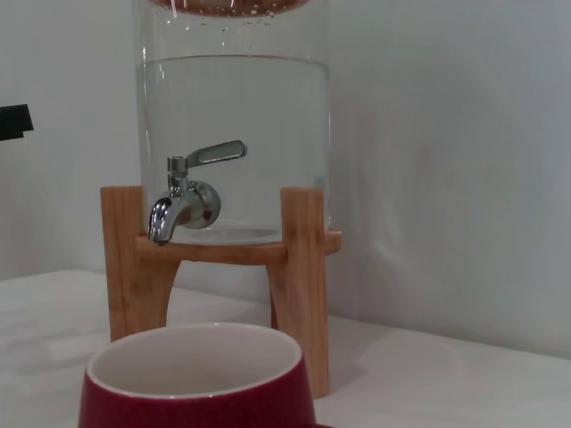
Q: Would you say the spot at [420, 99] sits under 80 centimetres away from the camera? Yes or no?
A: yes
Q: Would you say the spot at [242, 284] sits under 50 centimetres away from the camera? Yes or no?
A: no
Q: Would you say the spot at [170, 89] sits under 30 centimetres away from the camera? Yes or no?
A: no
